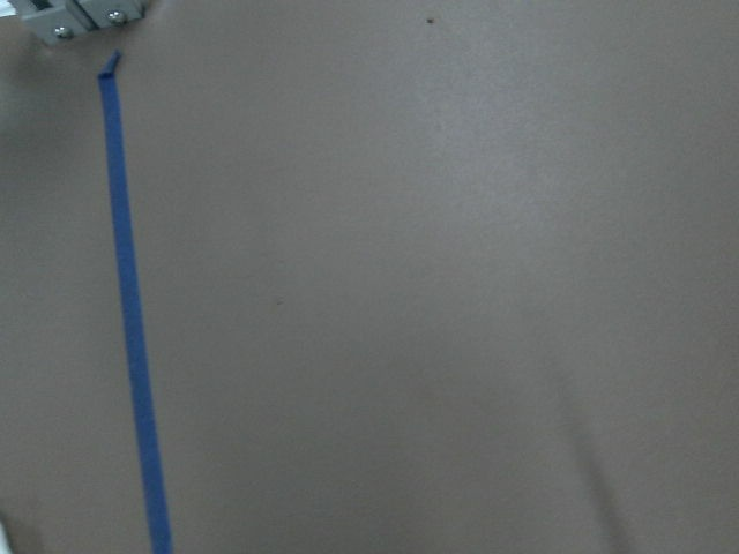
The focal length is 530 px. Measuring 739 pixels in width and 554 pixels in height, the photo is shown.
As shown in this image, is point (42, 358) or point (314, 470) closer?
point (314, 470)

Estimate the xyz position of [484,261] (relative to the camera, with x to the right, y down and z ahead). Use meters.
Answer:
(0.054, -0.007, 0.256)

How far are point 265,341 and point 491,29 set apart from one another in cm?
20.7

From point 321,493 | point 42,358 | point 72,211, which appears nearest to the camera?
point 321,493

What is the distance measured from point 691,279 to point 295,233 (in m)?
0.188

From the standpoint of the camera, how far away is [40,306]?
27.4 cm

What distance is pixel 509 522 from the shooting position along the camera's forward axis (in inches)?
8.80

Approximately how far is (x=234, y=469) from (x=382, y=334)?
91 mm

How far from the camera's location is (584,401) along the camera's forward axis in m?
0.233

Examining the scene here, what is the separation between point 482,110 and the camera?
11.00 inches

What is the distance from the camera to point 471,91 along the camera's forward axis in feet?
0.929

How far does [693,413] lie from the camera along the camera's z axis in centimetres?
22.5

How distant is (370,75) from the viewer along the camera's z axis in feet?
0.959

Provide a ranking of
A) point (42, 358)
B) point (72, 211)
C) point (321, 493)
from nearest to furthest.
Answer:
point (321, 493), point (42, 358), point (72, 211)

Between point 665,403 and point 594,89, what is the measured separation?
0.159m

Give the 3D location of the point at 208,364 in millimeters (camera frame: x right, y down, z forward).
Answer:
(-78, 43, 257)

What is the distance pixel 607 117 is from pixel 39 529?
337 millimetres

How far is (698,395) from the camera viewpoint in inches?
8.94

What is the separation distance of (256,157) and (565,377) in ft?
0.620

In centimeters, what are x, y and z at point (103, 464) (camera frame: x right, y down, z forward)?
(-12.5, 8.8, 24.8)

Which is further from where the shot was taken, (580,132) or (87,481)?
(580,132)

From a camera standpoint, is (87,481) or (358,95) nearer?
(87,481)

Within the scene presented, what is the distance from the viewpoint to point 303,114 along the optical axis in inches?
11.42
